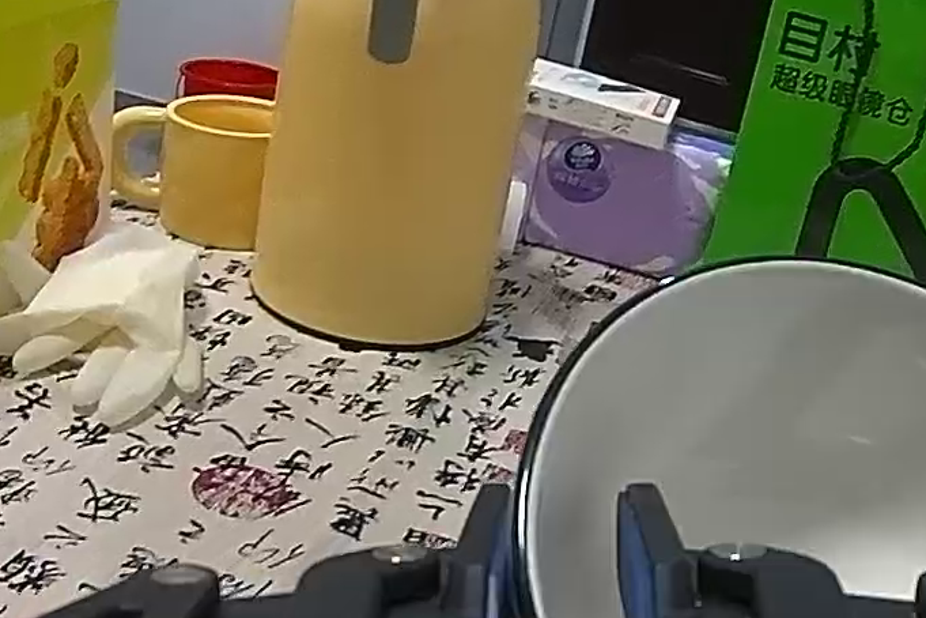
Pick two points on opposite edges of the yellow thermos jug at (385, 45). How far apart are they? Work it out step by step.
Actual size ~ 13.5 cm
Edges: (289, 27), (528, 73)
Apparent size = sqrt((528 - 289)**2 + (73 - 27)**2) = 243 px
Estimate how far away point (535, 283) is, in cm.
69.5
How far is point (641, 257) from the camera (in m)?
0.770
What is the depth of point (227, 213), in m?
0.642
